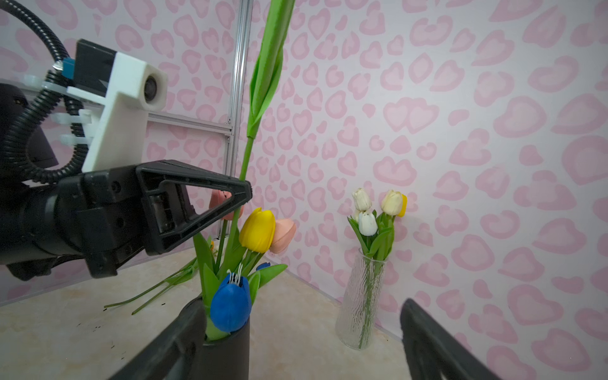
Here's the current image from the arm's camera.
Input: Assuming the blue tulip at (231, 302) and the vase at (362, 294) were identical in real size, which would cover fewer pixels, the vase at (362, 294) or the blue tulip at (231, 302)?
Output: The vase.
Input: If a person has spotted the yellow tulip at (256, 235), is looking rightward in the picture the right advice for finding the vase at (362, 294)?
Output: Yes.
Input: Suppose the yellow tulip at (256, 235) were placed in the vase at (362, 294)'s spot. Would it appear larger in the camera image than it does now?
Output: No.
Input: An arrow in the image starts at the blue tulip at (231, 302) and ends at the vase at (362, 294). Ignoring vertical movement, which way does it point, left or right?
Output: Right.
